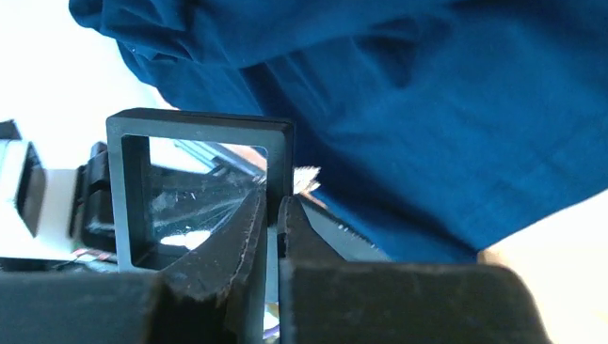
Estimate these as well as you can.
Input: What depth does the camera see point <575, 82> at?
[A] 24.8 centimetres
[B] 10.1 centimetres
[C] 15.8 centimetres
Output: C
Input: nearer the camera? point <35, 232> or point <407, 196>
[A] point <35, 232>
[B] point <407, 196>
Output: A
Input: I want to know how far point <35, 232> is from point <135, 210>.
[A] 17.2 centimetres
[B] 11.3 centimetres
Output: B
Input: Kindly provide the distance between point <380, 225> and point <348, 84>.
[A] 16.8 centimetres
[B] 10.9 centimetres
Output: B
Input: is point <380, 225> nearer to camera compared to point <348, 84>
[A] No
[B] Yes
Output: A
